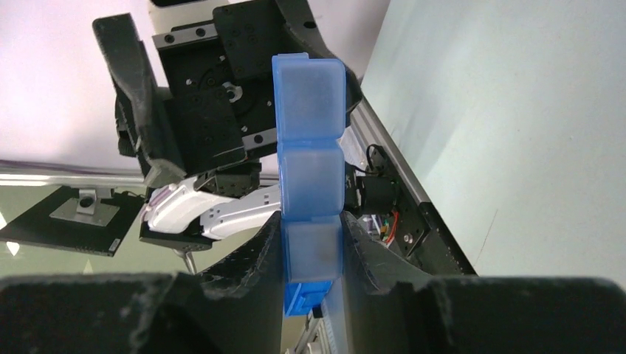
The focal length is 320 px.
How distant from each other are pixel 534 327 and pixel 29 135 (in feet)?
2.886

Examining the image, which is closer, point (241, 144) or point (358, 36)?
point (241, 144)

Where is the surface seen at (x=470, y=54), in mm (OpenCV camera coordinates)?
(187, -150, 380)

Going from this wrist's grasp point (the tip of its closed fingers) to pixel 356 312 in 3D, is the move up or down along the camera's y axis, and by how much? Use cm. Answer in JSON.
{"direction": "down", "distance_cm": 1.8}

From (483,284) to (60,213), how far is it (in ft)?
3.038

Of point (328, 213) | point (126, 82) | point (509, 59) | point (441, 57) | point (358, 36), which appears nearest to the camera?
point (328, 213)

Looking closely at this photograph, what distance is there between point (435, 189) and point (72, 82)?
673 millimetres

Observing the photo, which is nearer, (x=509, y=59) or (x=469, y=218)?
(x=509, y=59)

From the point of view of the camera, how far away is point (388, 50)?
1.858 ft

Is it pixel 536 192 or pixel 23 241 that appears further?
pixel 23 241

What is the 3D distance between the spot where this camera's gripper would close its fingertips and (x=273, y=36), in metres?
0.128

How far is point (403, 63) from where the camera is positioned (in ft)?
1.703

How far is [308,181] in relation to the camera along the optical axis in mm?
112

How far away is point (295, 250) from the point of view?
117 millimetres

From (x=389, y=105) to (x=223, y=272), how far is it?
524 millimetres

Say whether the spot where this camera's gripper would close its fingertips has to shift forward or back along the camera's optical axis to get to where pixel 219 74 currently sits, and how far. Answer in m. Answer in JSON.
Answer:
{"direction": "forward", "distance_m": 0.064}

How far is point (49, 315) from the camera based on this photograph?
0.032m

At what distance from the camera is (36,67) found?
56.6cm

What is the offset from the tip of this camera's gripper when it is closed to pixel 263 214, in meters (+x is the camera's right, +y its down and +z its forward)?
(-0.079, 0.037, 0.332)

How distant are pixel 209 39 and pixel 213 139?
0.221 feet

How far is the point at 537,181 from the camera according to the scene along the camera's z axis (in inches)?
11.57

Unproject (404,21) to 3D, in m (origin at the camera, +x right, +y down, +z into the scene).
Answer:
(0.146, -0.260, 0.521)

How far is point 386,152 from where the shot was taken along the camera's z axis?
1.806 feet

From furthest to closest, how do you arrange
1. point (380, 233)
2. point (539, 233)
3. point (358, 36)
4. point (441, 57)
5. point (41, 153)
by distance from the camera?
1. point (41, 153)
2. point (358, 36)
3. point (380, 233)
4. point (441, 57)
5. point (539, 233)

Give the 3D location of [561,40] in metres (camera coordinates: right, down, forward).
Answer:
(0.218, -0.122, 0.279)

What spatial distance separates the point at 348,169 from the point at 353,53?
0.310 metres

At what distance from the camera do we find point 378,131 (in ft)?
1.931
